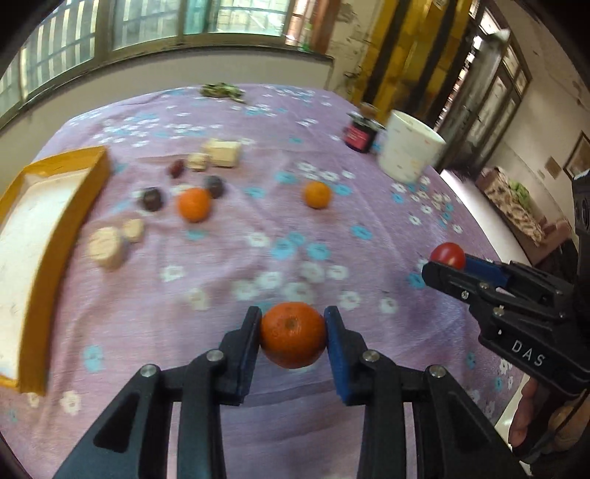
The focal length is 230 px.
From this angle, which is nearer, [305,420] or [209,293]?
[305,420]

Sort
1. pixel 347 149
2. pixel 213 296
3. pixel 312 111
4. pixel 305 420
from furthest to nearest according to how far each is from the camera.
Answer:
pixel 312 111, pixel 347 149, pixel 213 296, pixel 305 420

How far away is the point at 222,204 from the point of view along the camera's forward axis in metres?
0.23

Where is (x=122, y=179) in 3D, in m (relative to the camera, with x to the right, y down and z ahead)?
(-0.218, -0.095, 0.222)

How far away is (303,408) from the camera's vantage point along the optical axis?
0.13 metres

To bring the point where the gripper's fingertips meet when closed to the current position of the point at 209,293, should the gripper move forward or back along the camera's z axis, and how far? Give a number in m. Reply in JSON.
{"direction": "forward", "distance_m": 0.042}

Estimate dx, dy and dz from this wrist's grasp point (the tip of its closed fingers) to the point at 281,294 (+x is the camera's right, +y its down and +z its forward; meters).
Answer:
(-0.008, -0.001, 0.054)

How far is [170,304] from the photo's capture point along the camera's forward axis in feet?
0.52

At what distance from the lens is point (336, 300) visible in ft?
0.63

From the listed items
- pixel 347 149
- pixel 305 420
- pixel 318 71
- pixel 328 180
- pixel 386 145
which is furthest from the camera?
pixel 318 71

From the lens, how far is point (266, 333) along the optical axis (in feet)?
0.34

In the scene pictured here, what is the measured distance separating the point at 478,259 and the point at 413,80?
141.8 centimetres

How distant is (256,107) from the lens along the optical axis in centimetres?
42.2

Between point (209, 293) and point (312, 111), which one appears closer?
point (209, 293)

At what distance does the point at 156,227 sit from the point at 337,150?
30.8 centimetres

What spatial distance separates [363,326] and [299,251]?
9.0cm

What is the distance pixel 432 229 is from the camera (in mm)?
284

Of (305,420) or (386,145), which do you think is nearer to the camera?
(305,420)

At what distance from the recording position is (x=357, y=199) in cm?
28.2

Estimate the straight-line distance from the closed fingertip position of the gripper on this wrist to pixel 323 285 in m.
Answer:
0.07

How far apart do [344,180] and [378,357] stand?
274 mm

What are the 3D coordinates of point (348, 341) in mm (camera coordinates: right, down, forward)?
(24, 37, 88)

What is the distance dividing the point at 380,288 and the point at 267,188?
169 millimetres

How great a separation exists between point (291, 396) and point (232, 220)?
0.551 feet

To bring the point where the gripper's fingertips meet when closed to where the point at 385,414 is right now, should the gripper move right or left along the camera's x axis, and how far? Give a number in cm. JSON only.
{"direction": "right", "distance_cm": 2.7}

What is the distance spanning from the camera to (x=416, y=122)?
0.32m

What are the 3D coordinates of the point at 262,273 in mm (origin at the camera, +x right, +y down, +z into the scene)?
(-25, 17, 193)
